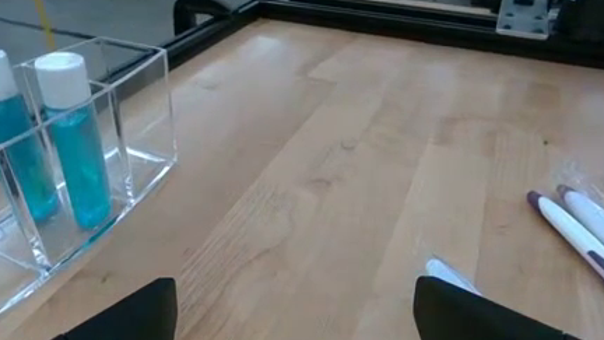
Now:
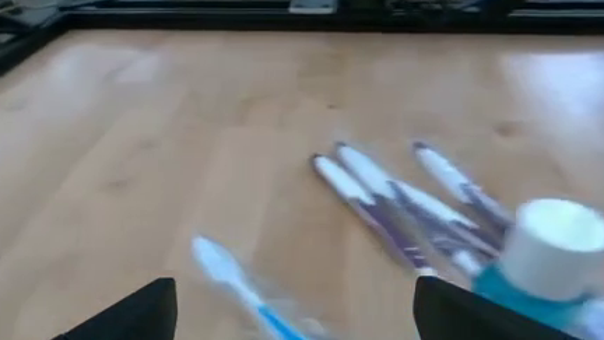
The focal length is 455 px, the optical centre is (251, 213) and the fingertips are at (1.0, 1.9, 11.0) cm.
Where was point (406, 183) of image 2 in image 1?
out of view
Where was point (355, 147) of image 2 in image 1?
[585, 194]
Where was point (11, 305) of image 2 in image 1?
[223, 281]
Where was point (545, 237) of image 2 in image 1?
out of view
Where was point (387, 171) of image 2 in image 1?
out of view
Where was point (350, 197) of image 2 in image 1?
[585, 251]
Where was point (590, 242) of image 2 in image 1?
out of view
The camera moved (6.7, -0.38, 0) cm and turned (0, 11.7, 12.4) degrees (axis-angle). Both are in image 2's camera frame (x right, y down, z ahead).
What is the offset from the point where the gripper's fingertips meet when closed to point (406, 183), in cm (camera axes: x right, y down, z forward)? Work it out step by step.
In image 1: out of view, so can't triangulate
Depth by eye ≈ 27.4 cm
Right of the camera = (x − centre x) × depth / focal length = (406 − 251) × 27.4 / 455 = 9.3 cm
Down from the camera = (y − centre y) × depth / focal length = (183 − 213) × 27.4 / 455 = -1.8 cm
From the fingertips = (right, down, depth) − fingertips = (9.3, -1.8, 27.4) − (1.0, 1.9, 11.0) = (8.3, -3.7, 16.4) cm
Between the fingers? no
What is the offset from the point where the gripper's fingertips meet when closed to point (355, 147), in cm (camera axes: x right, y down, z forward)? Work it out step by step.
In image 1: (585, 194)
Lens distortion: small
Without the rotation = (585, 194) rotated by (0, -11.7, -12.4) degrees = (450, 142)
Shift in x = 450 − 355 = 95 px
Pixels from centre = 450 − 251 = 199 px
Depth = (focal length × move right − pixels from centre × move ahead) / shift = (455 × 6.7 − 199 × 0) / 95 = (3048.5 − 0) / 95 = 3048.5 / 95 = 32.1 cm
Right of the camera = (x − centre x) × depth / focal length = (355 − 251) × 32.1 / 455 = 7.3 cm
Down from the camera = (y − centre y) × depth / focal length = (147 − 213) × 32.1 / 455 = -4.7 cm
From the fingertips = (right, down, depth) − fingertips = (7.3, -4.7, 32.1) − (1.0, 1.9, 11.0) = (6.3, -6.6, 21.1) cm
Between the fingers? no
